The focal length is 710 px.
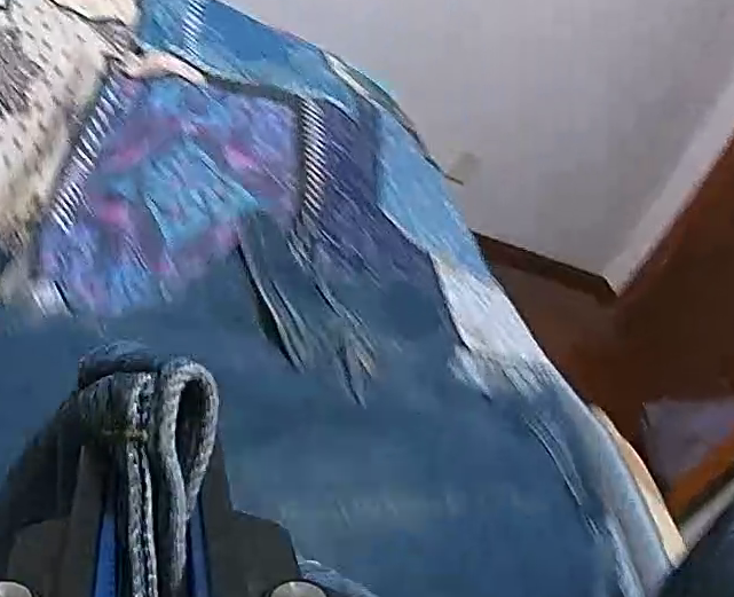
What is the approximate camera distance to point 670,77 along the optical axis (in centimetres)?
200.5

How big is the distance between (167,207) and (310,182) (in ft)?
0.427

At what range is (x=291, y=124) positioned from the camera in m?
0.625

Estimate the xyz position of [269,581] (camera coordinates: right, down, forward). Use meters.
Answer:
(-0.011, 0.036, 0.083)

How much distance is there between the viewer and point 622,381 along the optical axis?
2.150 meters

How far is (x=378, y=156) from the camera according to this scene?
75.2cm

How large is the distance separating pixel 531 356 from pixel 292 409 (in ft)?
1.312

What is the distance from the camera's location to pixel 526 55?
1774 mm

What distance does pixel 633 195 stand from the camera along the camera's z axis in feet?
7.535

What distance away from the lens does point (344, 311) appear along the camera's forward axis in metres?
0.449

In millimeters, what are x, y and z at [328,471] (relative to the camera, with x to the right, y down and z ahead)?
(-18, 89, 360)

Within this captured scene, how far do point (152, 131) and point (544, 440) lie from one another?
399mm

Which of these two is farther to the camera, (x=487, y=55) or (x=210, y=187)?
(x=487, y=55)

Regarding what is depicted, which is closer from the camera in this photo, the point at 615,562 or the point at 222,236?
the point at 615,562

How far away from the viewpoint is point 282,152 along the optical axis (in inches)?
23.48

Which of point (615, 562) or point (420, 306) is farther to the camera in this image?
point (420, 306)

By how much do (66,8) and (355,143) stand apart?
0.307 m

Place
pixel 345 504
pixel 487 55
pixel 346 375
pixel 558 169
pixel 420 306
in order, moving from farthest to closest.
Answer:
pixel 558 169
pixel 487 55
pixel 420 306
pixel 346 375
pixel 345 504

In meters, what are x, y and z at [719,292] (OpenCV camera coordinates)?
(1.166, -0.015, 2.088)

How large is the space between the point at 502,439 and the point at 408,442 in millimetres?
98

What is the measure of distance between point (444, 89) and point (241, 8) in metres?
0.584

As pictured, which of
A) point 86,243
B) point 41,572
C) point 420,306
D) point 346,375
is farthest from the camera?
point 420,306

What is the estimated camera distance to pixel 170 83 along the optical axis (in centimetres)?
59.7
